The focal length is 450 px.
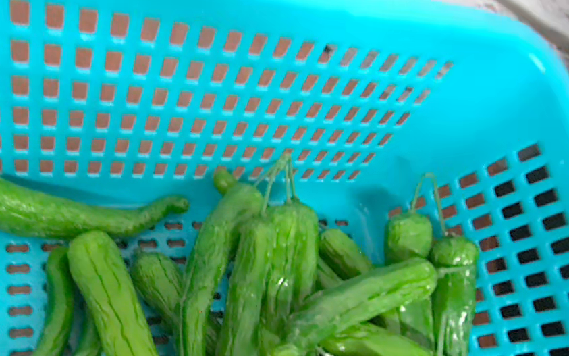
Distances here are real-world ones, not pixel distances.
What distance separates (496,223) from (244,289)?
0.422ft

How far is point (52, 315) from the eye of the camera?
0.532 feet

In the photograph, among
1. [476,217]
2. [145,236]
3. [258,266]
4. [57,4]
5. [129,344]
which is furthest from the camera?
[476,217]

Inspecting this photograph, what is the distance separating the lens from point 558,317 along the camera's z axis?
21.7 centimetres

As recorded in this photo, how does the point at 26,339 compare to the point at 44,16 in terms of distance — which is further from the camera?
the point at 26,339

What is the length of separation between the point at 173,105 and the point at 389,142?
12.0 cm

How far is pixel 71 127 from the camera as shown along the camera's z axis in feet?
0.567

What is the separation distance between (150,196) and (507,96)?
170 mm

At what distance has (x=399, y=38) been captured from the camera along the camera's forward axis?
0.660 feet

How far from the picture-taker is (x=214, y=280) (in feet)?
0.609

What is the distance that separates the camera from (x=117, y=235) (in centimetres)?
19.2

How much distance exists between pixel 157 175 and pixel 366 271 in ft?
0.351

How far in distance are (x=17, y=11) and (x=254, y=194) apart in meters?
0.116

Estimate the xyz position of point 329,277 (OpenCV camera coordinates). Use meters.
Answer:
(0.020, 0.048, 0.232)

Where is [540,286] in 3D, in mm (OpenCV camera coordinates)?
(110, 47, 224)

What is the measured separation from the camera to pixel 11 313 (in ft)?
0.550

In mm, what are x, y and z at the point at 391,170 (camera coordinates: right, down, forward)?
(54, -2, 268)

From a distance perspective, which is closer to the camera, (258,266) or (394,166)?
(258,266)

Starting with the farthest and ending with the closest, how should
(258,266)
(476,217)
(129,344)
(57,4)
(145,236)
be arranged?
(476,217) > (145,236) > (258,266) > (129,344) > (57,4)

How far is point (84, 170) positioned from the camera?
0.630 ft

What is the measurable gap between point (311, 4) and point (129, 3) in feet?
0.208

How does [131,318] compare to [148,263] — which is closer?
[131,318]

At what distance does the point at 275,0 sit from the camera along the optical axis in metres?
0.166
